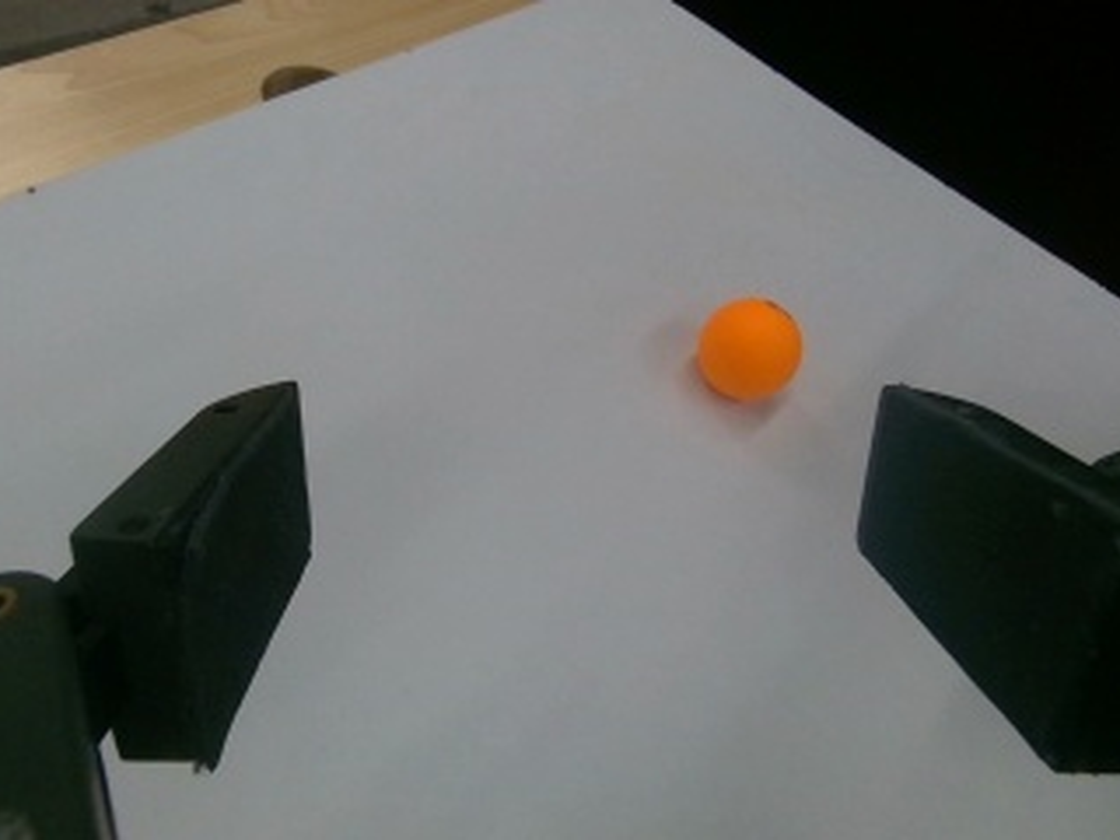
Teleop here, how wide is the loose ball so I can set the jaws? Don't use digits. four centimetres
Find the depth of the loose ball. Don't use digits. twenty-nine centimetres
